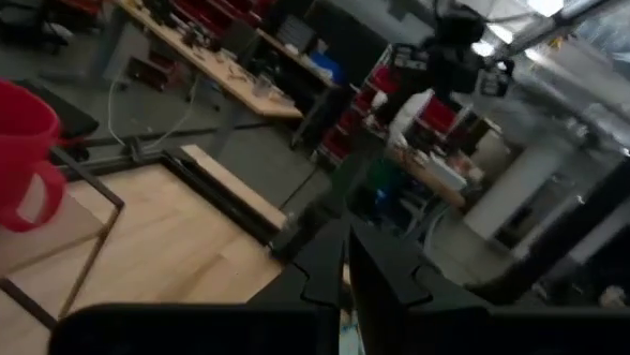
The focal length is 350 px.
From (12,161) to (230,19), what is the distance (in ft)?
14.167

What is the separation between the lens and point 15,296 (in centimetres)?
37.8

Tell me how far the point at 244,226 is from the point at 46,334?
0.411 metres

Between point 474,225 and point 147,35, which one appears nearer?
point 147,35

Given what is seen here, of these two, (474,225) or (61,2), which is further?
(474,225)

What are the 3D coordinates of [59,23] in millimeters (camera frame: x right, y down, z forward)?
(-2089, -1262, 2825)

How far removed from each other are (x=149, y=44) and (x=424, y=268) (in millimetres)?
3910

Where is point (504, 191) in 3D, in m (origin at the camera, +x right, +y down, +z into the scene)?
(2.402, 0.177, 4.365)

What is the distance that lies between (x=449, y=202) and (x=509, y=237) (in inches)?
112.58

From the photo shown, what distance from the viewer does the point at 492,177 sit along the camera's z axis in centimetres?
437.0

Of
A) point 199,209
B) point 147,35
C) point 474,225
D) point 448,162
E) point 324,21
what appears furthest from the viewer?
point 474,225

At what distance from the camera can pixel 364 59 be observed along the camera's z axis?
3964mm

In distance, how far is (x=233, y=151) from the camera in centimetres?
308.5

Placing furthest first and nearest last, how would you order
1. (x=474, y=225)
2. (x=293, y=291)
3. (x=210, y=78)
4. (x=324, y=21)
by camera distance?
(x=474, y=225) → (x=324, y=21) → (x=210, y=78) → (x=293, y=291)

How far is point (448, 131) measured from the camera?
3.591 meters

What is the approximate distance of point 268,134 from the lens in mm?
4013

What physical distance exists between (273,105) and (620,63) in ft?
9.874

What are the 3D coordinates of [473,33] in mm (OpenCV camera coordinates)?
(231, -210, 502)

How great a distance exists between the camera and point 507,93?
1.716 feet

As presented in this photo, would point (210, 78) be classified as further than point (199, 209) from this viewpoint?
Yes

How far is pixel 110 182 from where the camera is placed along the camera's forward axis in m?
0.621

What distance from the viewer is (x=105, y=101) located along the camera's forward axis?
2572mm

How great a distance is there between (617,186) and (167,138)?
270.7 centimetres
